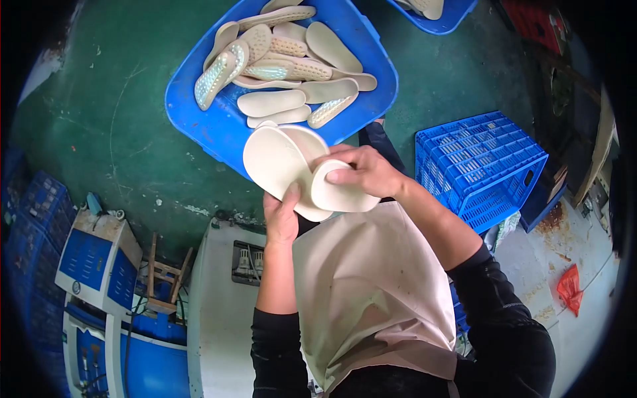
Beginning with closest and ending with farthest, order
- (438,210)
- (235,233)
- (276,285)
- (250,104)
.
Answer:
1. (438,210)
2. (276,285)
3. (250,104)
4. (235,233)

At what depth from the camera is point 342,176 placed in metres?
0.320

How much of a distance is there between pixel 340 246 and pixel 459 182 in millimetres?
502

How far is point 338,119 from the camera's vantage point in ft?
2.055

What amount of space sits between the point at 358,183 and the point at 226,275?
74.4 centimetres

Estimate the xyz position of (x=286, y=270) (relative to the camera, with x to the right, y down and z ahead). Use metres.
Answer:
(-0.052, 0.123, 0.375)

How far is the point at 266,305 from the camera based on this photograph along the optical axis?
1.134ft

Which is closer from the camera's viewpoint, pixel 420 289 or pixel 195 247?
pixel 420 289

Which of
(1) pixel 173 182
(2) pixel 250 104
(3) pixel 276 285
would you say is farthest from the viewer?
(1) pixel 173 182

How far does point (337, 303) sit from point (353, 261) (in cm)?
10.5

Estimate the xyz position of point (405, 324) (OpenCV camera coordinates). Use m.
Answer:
(0.198, 0.256, 0.353)

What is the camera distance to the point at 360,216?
20.15 inches

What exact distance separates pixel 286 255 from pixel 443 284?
0.362m

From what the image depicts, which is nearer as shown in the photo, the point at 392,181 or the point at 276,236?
the point at 392,181

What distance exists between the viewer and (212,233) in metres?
0.934

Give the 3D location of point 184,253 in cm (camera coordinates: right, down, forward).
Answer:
(-98.7, 36.7, 130.5)

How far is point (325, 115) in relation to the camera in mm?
633

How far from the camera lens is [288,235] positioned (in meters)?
0.379

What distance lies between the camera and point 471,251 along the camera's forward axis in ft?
0.853

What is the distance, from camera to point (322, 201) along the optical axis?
36.1cm

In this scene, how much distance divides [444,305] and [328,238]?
0.343m

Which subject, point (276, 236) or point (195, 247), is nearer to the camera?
point (276, 236)

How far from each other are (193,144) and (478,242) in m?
0.949
